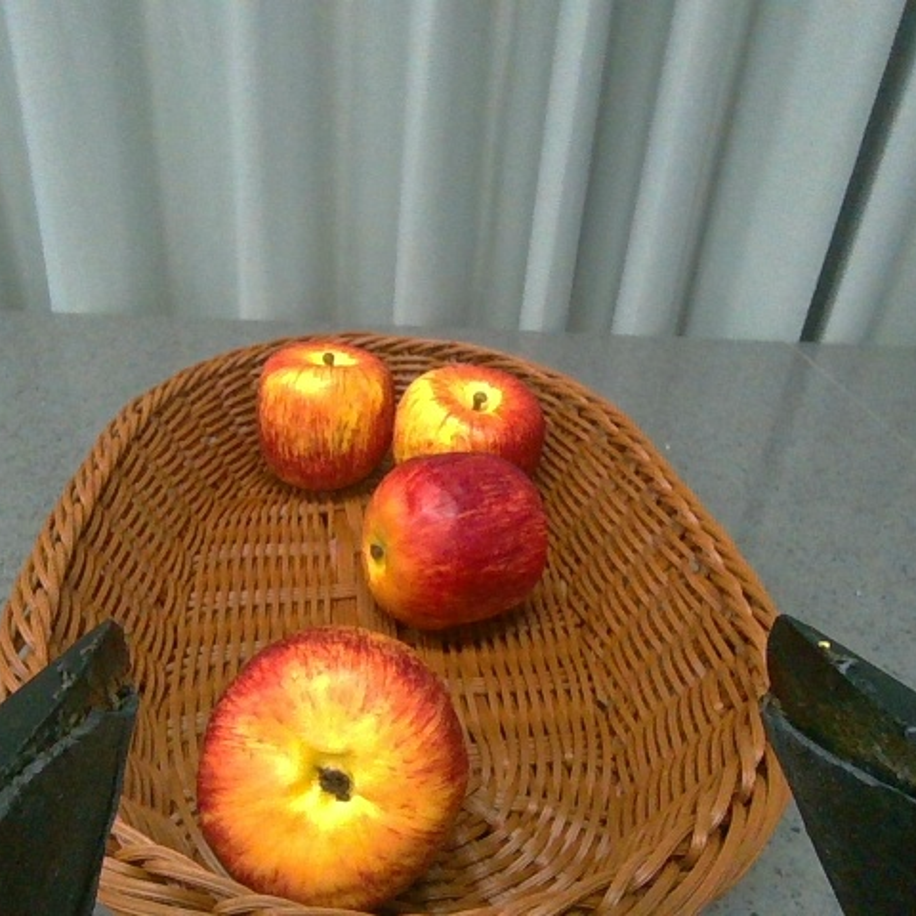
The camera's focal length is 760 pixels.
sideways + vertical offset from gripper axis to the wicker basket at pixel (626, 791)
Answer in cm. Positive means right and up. 7.3, -13.5
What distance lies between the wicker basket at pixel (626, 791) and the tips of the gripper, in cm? 17.2
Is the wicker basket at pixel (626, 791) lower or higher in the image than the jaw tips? lower
